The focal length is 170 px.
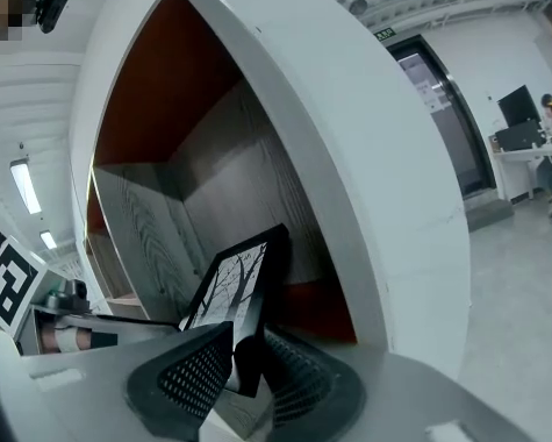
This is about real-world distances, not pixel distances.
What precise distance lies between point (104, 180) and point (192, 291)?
213 mm

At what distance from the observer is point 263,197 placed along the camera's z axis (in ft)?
0.689

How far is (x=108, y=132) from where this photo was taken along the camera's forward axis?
141 mm

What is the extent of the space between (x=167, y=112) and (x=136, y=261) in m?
0.197

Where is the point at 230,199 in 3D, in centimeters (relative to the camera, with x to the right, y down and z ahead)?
(-6.1, -3.0, 23.2)

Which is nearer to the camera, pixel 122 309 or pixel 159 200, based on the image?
pixel 159 200

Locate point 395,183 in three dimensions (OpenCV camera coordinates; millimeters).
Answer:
(107, -35, 144)

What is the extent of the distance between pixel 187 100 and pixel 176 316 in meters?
0.288

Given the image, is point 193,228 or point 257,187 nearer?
point 257,187

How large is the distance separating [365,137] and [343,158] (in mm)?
28

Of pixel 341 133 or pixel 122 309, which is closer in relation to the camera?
pixel 341 133

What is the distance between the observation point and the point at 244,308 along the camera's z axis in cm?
12.1

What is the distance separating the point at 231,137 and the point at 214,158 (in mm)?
40

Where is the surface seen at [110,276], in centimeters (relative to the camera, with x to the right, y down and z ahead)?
(-43.7, 14.0, 33.1)

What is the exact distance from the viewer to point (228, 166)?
0.729 feet

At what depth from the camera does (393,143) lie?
13.7 cm

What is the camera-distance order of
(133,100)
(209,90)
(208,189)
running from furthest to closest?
1. (208,189)
2. (209,90)
3. (133,100)

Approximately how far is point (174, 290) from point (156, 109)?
0.241m

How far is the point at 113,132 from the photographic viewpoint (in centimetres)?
14.6

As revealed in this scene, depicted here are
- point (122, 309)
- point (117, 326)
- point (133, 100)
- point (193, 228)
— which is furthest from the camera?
point (122, 309)

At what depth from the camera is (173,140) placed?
23.3 centimetres

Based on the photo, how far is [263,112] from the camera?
18.5cm

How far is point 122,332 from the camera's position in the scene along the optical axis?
9.1 cm
